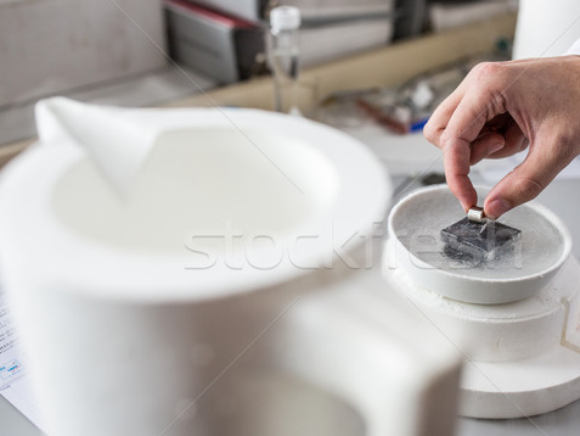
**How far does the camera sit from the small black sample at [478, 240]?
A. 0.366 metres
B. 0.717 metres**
B. 0.717 metres

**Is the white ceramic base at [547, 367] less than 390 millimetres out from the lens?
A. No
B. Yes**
A. No

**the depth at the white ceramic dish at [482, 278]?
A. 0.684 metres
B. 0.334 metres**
A. 0.684 metres

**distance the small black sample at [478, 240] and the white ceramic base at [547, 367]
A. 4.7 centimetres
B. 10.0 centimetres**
B. 10.0 centimetres

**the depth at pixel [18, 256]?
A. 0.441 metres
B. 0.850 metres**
A. 0.441 metres

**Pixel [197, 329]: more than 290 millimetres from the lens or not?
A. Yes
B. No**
A. Yes

